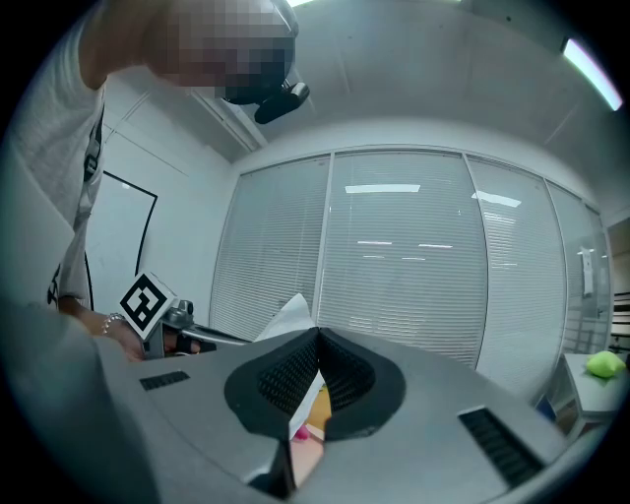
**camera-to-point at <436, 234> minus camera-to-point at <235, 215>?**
Roughly -0.74 m.

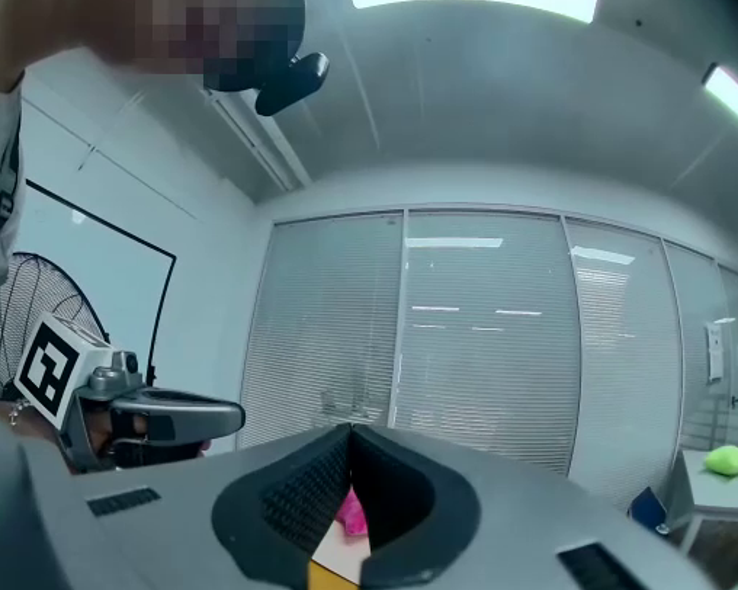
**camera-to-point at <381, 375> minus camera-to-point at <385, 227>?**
Roughly -0.31 m.

